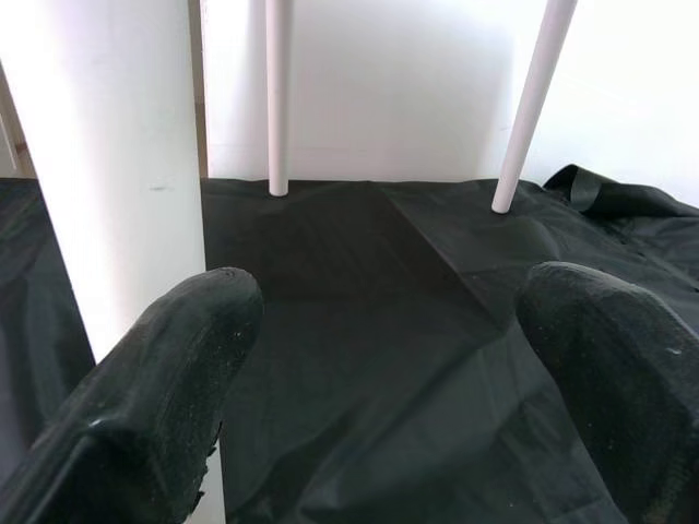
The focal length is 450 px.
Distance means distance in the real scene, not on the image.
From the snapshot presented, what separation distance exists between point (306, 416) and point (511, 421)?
0.145 m

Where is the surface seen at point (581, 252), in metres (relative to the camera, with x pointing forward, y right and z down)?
(0.603, 0.311, -0.010)

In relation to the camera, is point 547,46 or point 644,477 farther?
point 547,46

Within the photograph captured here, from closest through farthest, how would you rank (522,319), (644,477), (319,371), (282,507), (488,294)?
(644,477)
(522,319)
(282,507)
(319,371)
(488,294)

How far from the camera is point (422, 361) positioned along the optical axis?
1.165ft

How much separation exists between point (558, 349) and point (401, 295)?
14.14 inches

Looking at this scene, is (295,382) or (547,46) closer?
(295,382)

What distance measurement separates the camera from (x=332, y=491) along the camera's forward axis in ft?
0.802

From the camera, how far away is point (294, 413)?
11.40 inches

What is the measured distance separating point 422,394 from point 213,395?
0.269 metres

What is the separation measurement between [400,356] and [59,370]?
24.1cm

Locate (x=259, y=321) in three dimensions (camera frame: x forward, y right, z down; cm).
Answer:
(10.1, -2.2, 1.4)

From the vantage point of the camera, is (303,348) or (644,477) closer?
(644,477)

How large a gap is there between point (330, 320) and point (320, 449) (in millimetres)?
135

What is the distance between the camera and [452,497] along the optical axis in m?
0.254

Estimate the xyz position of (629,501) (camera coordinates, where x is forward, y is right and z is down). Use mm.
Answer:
(65, 41, 36)

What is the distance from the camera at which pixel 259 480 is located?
24.3 centimetres

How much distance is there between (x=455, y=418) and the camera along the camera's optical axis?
12.06 inches

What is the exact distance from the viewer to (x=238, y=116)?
1.887ft

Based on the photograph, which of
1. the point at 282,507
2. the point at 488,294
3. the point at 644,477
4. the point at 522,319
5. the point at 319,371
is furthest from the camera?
the point at 488,294

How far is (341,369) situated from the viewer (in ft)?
1.094

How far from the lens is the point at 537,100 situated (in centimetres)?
52.4
